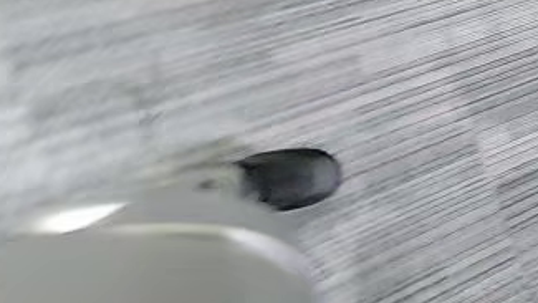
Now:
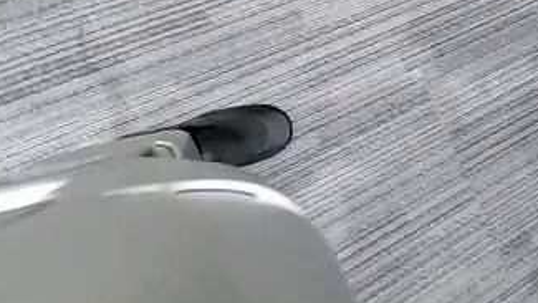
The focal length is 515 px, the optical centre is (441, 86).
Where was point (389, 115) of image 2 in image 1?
[435, 164]
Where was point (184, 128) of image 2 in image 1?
[238, 165]
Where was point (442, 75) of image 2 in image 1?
[491, 128]
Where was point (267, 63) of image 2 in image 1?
[321, 105]
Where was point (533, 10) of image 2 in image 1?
out of view
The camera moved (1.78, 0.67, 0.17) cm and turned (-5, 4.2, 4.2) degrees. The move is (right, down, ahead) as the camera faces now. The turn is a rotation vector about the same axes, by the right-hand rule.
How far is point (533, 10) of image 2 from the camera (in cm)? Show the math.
Same point in image 1: out of view, so can't triangulate
Estimated depth ≈ 75.4 cm
